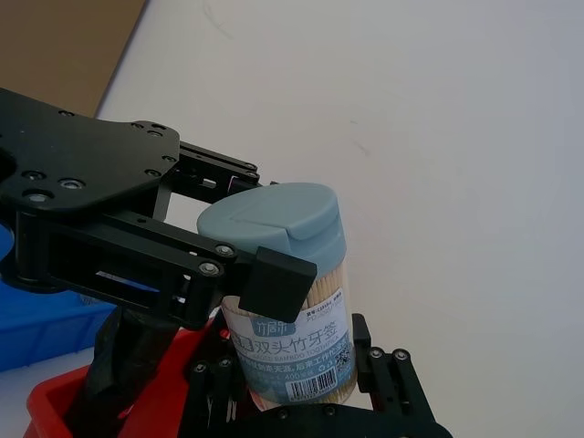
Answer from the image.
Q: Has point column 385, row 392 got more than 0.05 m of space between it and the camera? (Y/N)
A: Y
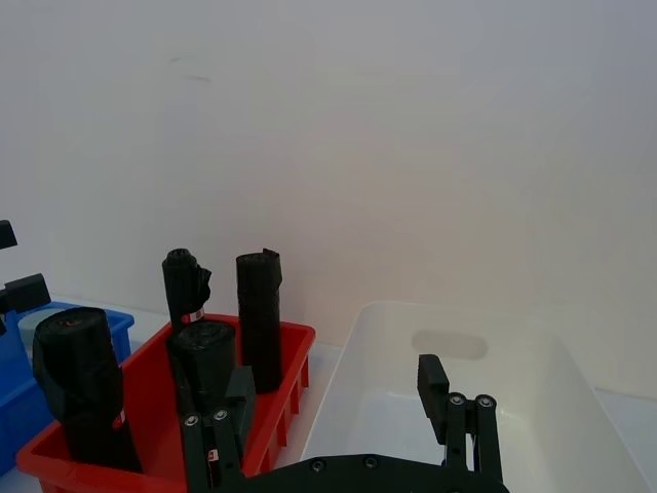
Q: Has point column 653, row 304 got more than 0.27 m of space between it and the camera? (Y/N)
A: Y
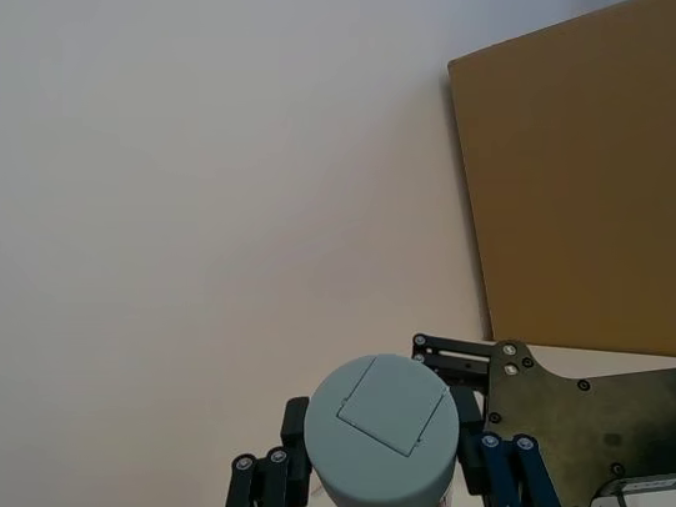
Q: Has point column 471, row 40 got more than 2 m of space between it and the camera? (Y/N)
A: N
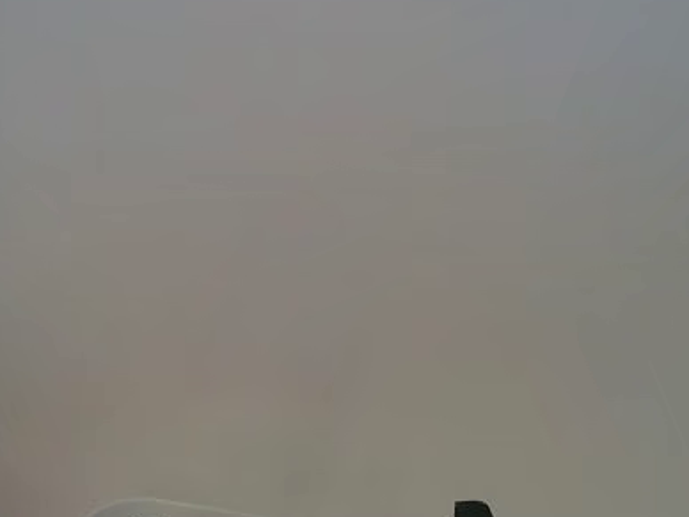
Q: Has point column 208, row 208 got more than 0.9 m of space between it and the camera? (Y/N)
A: N
